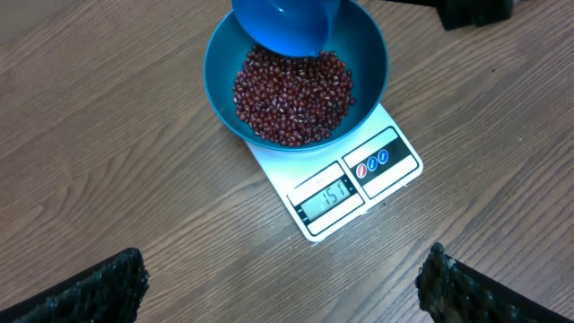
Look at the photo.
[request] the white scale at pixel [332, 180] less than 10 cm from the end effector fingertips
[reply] no
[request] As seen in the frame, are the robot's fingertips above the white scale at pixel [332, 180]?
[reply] No.
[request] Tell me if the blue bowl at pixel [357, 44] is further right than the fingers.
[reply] yes
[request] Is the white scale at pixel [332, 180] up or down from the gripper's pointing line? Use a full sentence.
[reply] For pointing at the white scale at pixel [332, 180], the required vertical shift in the end effector's frame is down.
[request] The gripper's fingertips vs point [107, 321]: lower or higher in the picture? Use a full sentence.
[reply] In the picture, the gripper's fingertips appear higher than point [107, 321].
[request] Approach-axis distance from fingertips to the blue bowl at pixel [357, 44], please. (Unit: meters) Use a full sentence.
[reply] The remaining forward travel before the fingers are even with the blue bowl at pixel [357, 44] is 0.252 m.
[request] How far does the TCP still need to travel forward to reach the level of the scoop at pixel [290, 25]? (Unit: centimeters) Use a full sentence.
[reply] In the pointing direction, the distance still to close between the jaws and the scoop at pixel [290, 25] is 24.9 cm.
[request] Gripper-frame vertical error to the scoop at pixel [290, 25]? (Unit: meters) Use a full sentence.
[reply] The up/down move of the end effector in its own frame that lines it up with the scoop at pixel [290, 25] is 0.067 m up.
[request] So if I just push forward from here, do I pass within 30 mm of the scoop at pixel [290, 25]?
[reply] no
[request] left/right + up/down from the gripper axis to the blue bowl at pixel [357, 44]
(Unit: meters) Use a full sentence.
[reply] In the end effector's frame, pointing the fingers straight at the blue bowl at pixel [357, 44] calls for a shift of 0.071 m right and 0.050 m up.
